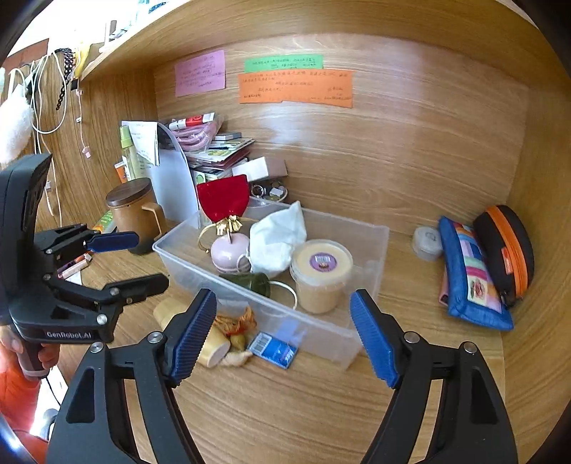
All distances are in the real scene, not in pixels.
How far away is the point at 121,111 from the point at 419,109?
1.920ft

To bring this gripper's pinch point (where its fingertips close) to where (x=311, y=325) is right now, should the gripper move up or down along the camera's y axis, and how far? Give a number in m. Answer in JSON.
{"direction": "down", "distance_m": 0.034}

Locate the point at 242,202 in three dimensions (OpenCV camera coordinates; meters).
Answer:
(-0.058, -0.052, 0.320)

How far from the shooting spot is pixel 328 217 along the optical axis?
28.5 cm

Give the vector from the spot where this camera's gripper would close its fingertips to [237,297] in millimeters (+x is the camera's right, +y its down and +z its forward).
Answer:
(-43, 20, 70)

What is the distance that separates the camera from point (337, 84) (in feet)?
0.907

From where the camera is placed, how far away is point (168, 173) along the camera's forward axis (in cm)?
35.8

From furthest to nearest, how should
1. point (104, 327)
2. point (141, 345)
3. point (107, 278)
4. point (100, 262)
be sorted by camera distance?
point (100, 262)
point (107, 278)
point (104, 327)
point (141, 345)

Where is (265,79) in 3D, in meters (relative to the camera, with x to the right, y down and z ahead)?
(-0.029, -0.276, 0.312)

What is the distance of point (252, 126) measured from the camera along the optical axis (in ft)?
1.240

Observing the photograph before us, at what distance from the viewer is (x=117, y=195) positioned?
0.277 metres

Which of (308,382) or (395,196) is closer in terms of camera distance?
(308,382)

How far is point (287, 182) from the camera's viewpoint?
0.414 metres

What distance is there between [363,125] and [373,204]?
0.139 meters

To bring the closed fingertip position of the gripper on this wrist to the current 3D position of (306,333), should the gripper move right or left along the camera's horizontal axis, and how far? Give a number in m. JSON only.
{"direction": "right", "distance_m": 0.020}

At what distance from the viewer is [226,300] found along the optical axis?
0.725ft

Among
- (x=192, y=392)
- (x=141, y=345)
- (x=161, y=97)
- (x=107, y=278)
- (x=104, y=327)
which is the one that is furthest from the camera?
(x=161, y=97)

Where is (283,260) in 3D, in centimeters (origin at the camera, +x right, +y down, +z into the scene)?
(0.1, 2.4, 23.3)

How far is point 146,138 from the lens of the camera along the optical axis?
10.88 inches

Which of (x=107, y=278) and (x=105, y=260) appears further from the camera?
(x=105, y=260)

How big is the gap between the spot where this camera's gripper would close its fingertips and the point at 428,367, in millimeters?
91

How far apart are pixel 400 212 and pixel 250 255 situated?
272 mm

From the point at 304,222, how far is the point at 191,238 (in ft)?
0.536

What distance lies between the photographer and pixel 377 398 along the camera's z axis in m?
0.160

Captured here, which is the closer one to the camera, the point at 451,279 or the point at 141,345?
the point at 141,345

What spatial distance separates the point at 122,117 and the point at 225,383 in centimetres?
54.4

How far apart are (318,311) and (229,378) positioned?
12.4 cm
